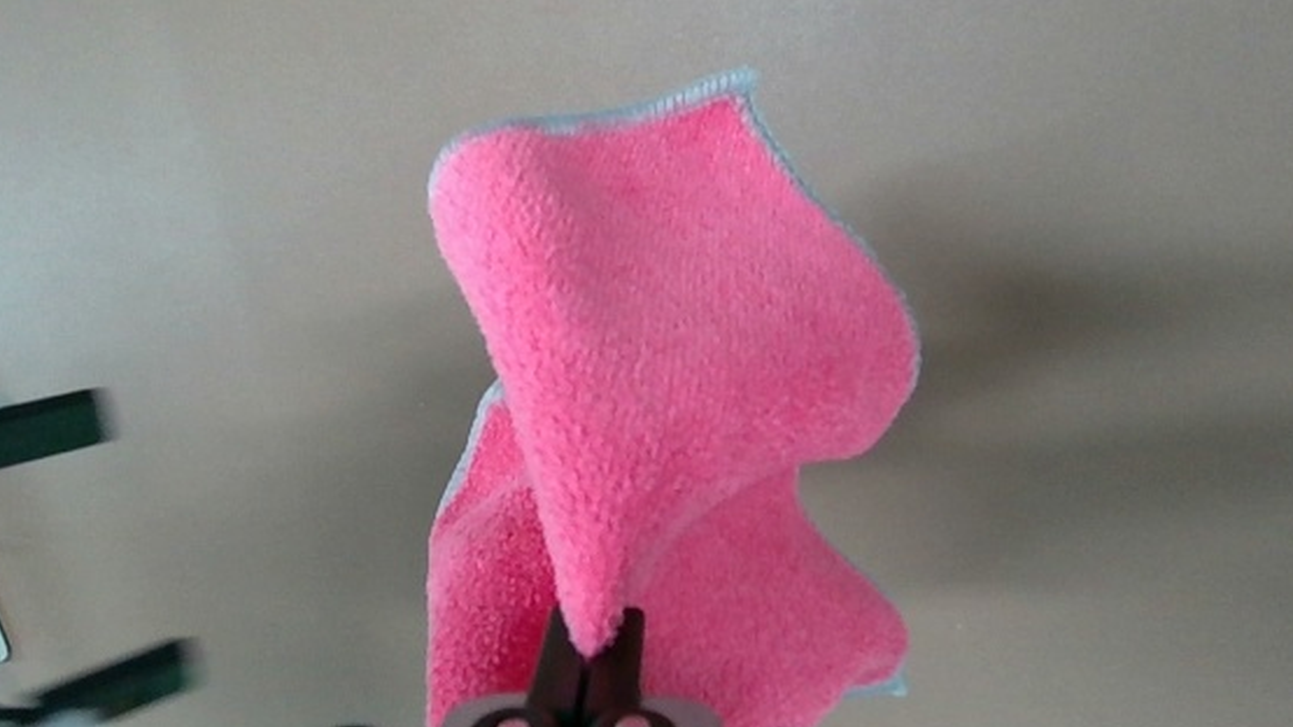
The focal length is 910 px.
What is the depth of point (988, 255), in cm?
39.1
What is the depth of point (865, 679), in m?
0.196
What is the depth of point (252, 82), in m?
0.492
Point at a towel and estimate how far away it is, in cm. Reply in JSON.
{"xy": [697, 336], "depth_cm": 17.0}
